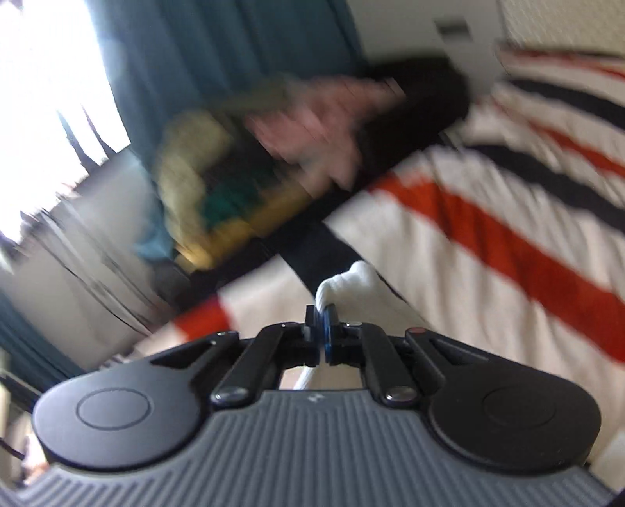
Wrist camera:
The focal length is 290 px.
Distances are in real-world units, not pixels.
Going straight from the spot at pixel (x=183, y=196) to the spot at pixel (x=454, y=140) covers 91.4 cm.
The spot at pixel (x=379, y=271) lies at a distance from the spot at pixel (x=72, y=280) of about 158.5 cm.
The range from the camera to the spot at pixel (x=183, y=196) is 100.0 cm.
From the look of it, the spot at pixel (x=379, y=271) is 39.1 cm from the camera.
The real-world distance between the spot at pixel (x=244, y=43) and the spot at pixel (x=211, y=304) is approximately 138.6 cm.
